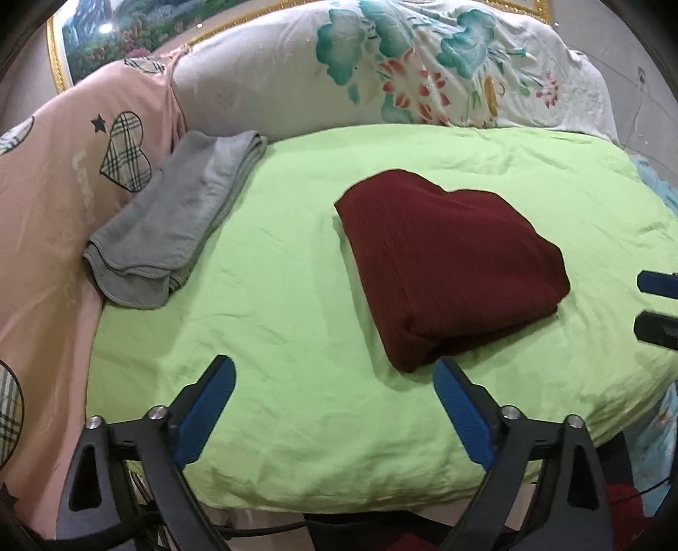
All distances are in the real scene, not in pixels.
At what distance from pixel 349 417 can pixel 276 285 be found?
0.611 feet

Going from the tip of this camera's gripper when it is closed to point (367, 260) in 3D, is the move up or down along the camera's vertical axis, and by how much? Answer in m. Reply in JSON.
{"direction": "up", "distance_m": 0.060}

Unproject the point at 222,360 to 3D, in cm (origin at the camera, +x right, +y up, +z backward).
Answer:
(-4.9, -3.3, -10.4)

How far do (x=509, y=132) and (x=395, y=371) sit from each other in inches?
27.26

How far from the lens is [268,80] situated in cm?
48.4

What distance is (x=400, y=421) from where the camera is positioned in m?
0.198

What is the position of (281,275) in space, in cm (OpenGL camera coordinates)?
(-6.9, 1.3, -33.8)

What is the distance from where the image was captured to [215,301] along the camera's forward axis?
327 mm

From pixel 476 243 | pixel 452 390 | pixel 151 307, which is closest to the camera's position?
pixel 452 390

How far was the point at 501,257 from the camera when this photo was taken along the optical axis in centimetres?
22.5

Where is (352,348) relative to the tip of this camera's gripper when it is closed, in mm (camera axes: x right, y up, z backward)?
(19, -28, -123)

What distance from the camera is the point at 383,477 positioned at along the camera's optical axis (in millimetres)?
173

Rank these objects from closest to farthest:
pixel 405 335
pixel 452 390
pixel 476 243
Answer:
pixel 452 390 < pixel 405 335 < pixel 476 243

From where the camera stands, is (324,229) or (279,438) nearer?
(279,438)

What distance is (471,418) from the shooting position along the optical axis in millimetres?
73

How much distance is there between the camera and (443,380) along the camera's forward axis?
3.99 inches

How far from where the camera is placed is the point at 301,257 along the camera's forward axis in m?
0.353

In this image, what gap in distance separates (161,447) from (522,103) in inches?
36.18

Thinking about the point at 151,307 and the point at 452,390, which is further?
the point at 151,307

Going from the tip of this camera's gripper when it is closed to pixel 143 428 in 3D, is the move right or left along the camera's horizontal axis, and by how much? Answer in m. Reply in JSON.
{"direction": "left", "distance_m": 0.060}

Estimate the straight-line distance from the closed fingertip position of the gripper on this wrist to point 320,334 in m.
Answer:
0.141

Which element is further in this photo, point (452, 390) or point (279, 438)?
point (279, 438)

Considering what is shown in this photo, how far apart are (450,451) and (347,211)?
0.955ft

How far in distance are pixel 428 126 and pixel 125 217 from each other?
743 millimetres

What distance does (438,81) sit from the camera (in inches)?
18.59

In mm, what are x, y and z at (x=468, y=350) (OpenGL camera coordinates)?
(130, -63, -224)

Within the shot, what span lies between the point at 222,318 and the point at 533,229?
402 millimetres
